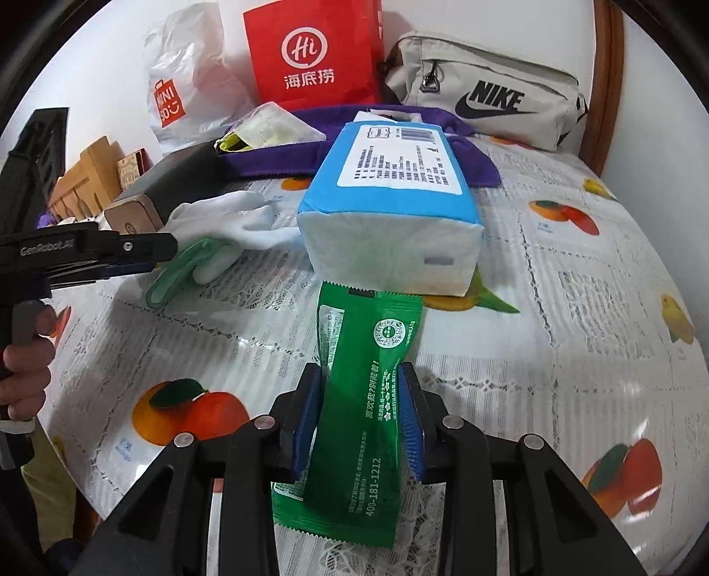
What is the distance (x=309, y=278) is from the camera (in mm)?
167

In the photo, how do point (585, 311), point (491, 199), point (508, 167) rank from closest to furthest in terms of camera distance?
point (585, 311), point (491, 199), point (508, 167)

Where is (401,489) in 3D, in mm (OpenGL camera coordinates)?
(17, -76, -91)

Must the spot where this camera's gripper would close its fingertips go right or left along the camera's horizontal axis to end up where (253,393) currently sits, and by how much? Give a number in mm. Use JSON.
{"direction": "left", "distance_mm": 54}

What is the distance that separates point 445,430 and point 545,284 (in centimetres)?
13.8

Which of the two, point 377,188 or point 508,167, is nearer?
point 377,188

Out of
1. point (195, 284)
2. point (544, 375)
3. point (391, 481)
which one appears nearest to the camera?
point (391, 481)

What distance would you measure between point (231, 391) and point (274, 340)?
0.119ft

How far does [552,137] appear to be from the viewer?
324 millimetres

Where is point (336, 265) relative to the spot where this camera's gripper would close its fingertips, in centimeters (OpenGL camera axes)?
(-1.4, 5.5, -1.5)

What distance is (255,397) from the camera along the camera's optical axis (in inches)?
4.77

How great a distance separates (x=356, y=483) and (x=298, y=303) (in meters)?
0.101

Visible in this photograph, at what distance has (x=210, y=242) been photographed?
153mm

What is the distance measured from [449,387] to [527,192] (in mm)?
237

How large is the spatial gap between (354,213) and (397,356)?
2.71 inches

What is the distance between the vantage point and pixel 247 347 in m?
0.138

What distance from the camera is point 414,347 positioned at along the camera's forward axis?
0.133m

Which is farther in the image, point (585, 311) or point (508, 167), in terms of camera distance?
point (508, 167)

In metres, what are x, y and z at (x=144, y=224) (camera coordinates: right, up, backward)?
(-0.191, 0.068, -0.178)

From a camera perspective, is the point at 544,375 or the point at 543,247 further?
the point at 543,247

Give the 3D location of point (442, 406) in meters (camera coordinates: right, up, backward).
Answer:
(0.030, -0.038, -0.091)

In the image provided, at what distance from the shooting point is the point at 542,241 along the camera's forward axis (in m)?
0.182

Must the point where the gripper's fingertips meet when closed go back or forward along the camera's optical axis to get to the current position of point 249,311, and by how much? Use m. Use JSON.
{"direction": "forward", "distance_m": 0.023}

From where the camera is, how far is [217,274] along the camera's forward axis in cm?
17.0

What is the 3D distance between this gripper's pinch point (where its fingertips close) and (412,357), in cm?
2.6

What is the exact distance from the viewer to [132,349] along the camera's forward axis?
139 mm

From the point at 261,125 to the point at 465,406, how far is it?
1.208 ft
